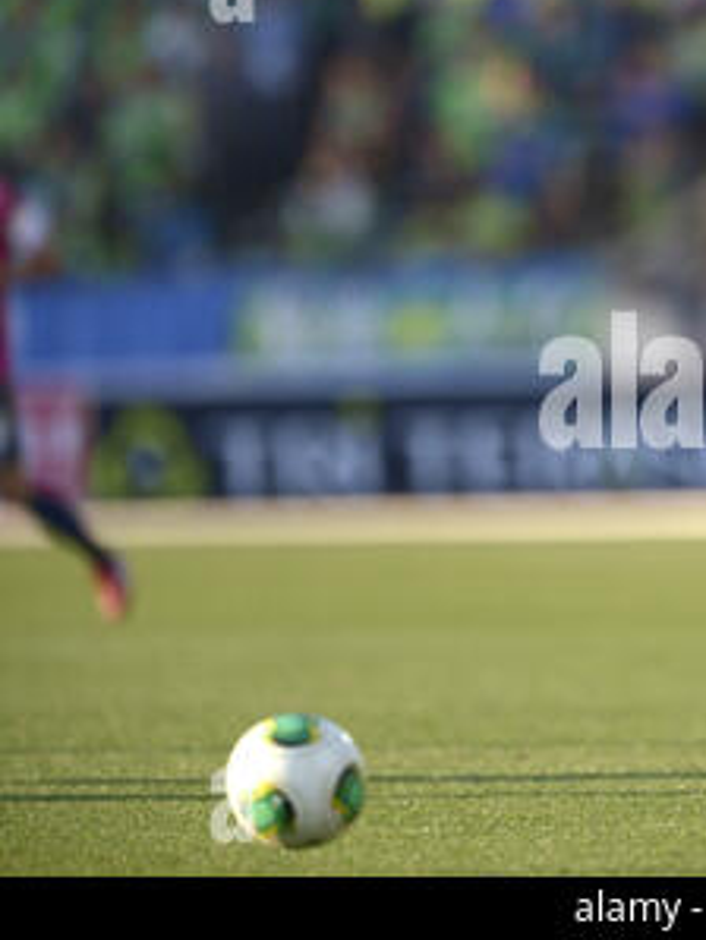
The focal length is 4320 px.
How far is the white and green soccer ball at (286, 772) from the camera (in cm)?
939.1
